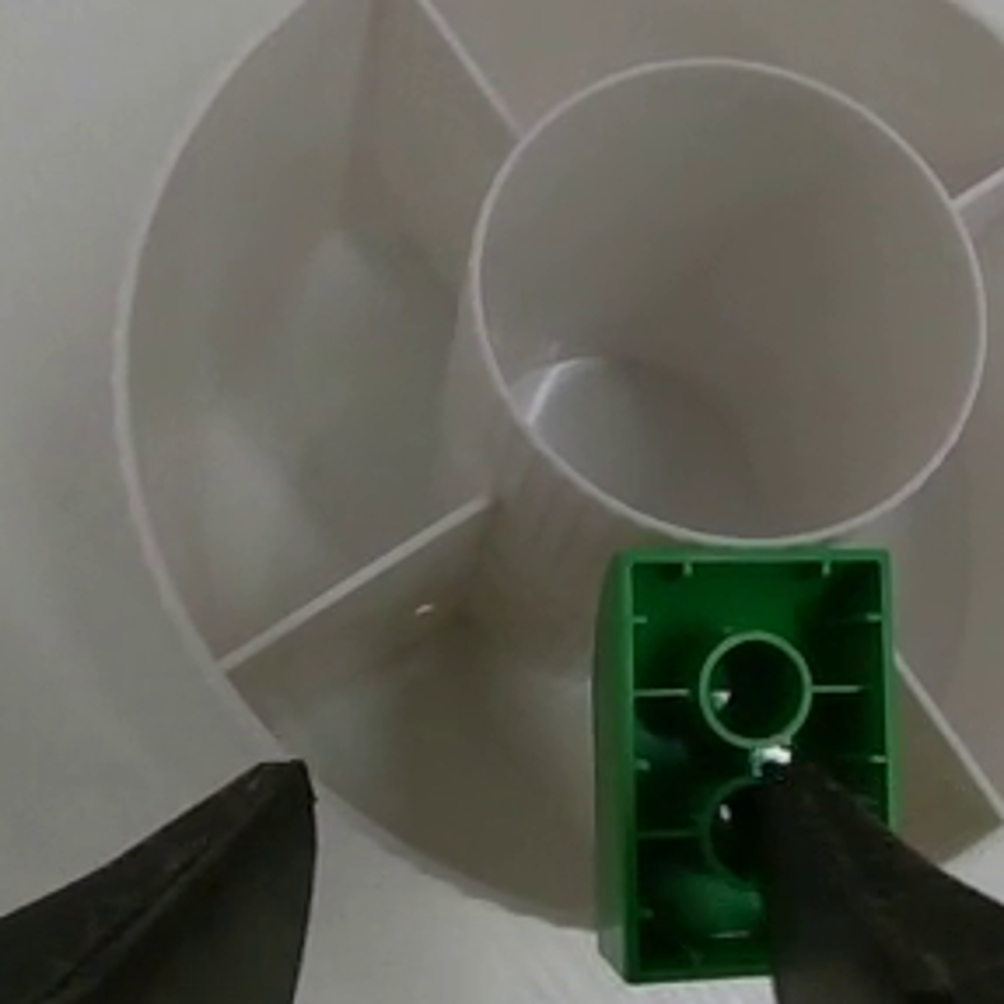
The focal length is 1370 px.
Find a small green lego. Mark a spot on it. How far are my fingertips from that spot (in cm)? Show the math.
Where the fingertips would meet: pixel (526, 792), depth ≈ 14.9 cm
Small green lego: pixel (736, 659), depth ≈ 15.0 cm
Ahead = object depth − fingertip depth = 15.0 − 14.9 = 0.1 cm
Right of the fingertips ≈ 2.3 cm
Down from the fingertips ≈ -1.4 cm
Straight-line distance = √(ahead² + right² + down²) = √(0.1² + 2.3² + (-1.4)²) = 2.7 cm
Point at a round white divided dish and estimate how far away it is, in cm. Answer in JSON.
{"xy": [613, 222], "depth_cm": 21.0}
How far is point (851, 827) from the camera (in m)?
0.120
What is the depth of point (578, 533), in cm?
17.3
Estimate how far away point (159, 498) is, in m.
0.178
